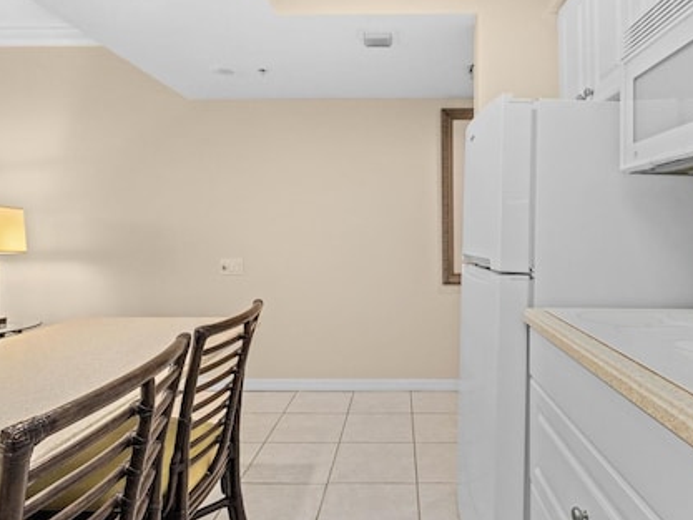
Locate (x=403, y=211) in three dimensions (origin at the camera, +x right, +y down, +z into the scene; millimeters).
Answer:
(429, -363, 3761)

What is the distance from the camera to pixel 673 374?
2.71 feet

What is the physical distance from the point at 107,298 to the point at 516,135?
3.46 m

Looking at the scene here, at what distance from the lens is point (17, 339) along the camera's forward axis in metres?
1.86

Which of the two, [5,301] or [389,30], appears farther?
[5,301]

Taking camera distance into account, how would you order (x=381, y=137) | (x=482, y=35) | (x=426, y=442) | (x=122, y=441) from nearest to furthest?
(x=122, y=441) < (x=482, y=35) < (x=426, y=442) < (x=381, y=137)

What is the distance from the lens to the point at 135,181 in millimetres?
3937

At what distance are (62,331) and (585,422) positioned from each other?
5.90 ft

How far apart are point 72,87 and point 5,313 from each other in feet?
5.68

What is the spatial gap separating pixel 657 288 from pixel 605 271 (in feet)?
0.53

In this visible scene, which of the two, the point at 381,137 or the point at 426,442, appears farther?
the point at 381,137

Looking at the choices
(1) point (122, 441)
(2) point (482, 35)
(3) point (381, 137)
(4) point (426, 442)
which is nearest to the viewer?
(1) point (122, 441)

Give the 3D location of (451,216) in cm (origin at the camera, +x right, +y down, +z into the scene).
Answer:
(77, -32, 367)

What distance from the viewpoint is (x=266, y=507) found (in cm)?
230

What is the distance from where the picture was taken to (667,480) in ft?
2.38

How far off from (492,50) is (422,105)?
1560 millimetres

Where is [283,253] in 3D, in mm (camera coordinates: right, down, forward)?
(-455, -59, 3885)

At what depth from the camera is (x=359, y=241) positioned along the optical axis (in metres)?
3.82

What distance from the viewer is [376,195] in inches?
149

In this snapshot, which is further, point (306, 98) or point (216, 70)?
point (306, 98)

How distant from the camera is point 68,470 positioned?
146 cm

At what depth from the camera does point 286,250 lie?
3881mm

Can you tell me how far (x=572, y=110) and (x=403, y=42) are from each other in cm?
135
